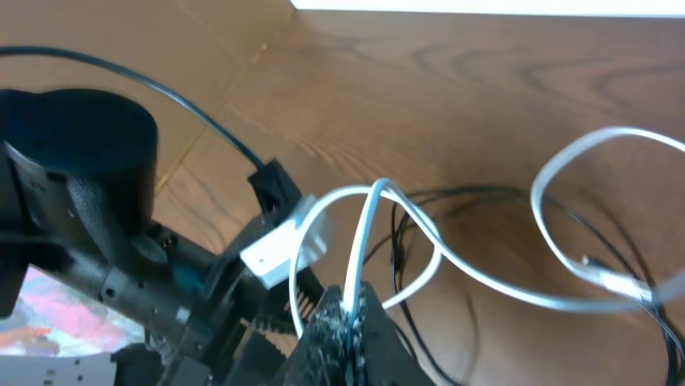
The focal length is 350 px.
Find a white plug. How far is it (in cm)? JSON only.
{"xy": [270, 252], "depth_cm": 17.7}
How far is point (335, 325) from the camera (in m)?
0.077
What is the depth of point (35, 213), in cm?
15.7
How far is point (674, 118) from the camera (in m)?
0.361
